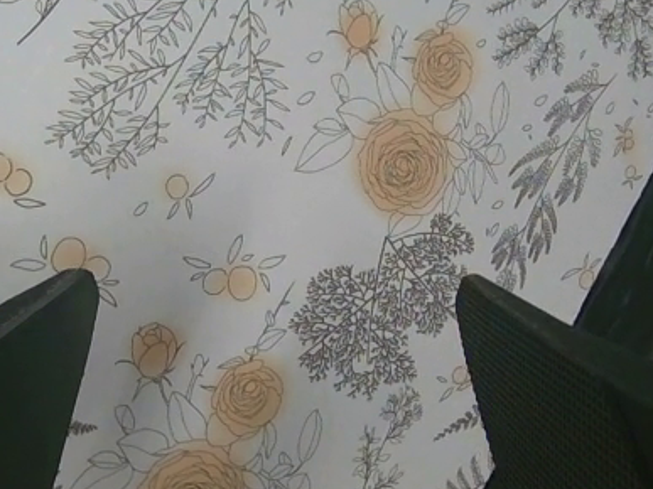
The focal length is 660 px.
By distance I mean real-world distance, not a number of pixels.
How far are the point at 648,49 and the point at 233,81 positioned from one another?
191 millimetres

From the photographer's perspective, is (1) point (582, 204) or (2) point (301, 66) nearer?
(2) point (301, 66)

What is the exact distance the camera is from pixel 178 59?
8.70 inches

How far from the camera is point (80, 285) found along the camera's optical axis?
13.9 centimetres

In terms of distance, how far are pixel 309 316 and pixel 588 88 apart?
0.156 metres

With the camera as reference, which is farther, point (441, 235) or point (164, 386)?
point (441, 235)

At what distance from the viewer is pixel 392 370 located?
26.7 cm

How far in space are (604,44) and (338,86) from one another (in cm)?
12.7

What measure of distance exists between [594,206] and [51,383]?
246 millimetres

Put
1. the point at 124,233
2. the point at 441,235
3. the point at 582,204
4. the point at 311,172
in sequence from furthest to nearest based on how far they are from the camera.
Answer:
the point at 582,204 → the point at 441,235 → the point at 311,172 → the point at 124,233

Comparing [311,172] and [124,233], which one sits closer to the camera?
[124,233]

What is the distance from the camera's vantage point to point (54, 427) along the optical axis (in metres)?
0.125

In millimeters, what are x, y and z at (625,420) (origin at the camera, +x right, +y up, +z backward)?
(35, -21, -82)

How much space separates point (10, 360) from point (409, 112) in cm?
18.8

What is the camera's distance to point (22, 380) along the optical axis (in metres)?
0.108

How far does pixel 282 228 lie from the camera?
0.796 feet

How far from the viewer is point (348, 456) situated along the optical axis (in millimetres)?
264

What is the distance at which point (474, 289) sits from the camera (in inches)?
5.49

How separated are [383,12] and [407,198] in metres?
0.071

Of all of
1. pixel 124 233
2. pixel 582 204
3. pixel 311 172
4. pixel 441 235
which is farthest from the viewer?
pixel 582 204

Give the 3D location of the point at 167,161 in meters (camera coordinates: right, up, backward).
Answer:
(-0.055, 0.029, -0.224)

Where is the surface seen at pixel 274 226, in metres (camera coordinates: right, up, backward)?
(-0.019, 0.007, -0.241)

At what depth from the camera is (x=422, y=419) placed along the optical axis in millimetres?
275
